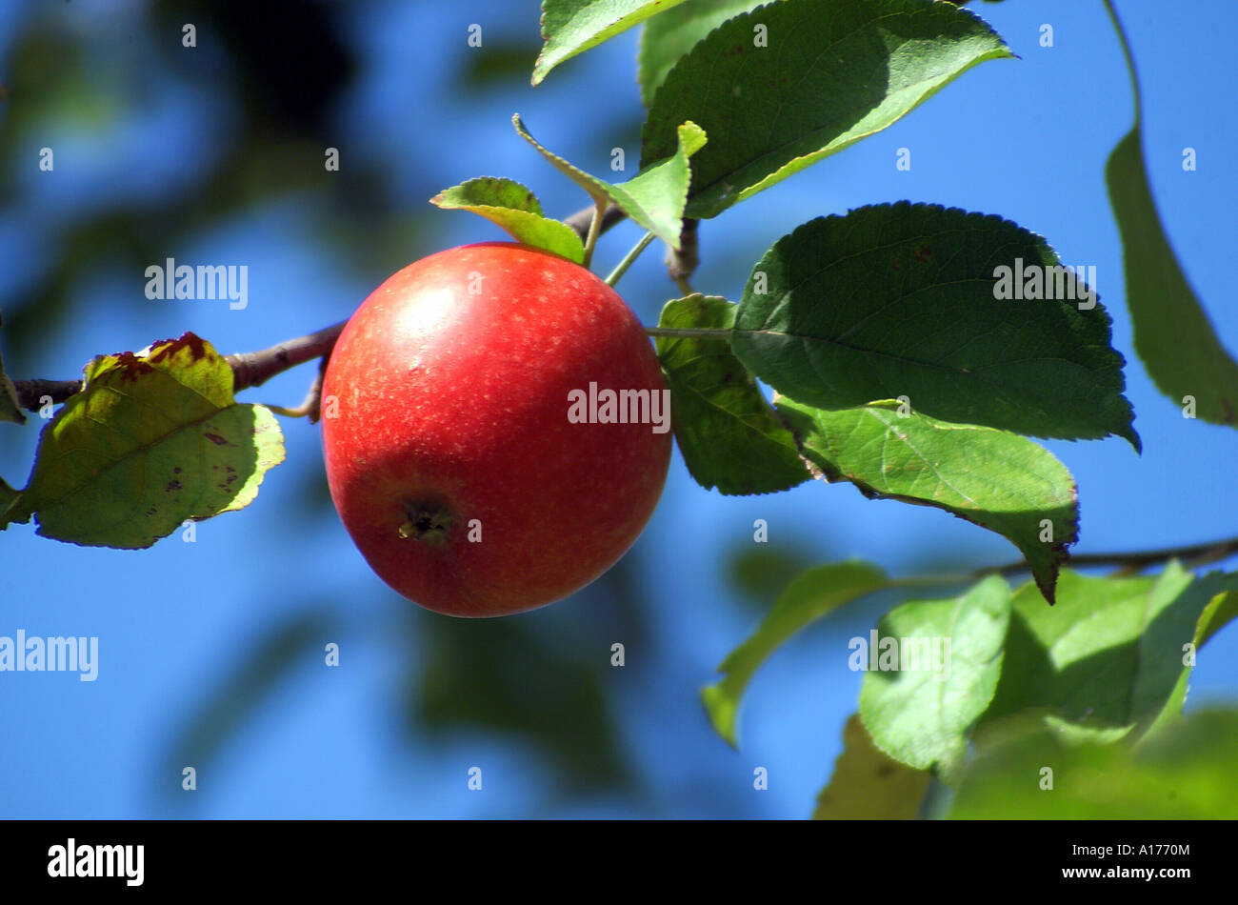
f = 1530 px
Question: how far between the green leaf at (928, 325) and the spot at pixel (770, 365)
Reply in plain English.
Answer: The straight-line distance between the green leaf at (928, 325) and the spot at pixel (770, 365) is 3.0 centimetres.

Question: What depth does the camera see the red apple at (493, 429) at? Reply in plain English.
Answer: The red apple at (493, 429) sits 28.2 centimetres from the camera.

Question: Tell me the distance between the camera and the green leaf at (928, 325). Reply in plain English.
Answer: The camera is separated from the green leaf at (928, 325) by 28.7 centimetres.

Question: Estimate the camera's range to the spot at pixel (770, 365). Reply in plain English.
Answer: The estimated depth of the spot at pixel (770, 365) from the camera is 28.9 centimetres.

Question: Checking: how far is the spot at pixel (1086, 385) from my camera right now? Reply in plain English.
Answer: The camera sees the spot at pixel (1086, 385) at a depth of 27.8 centimetres.

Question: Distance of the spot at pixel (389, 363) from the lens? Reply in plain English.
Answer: The spot at pixel (389, 363) lies at roughly 28.9 centimetres from the camera.

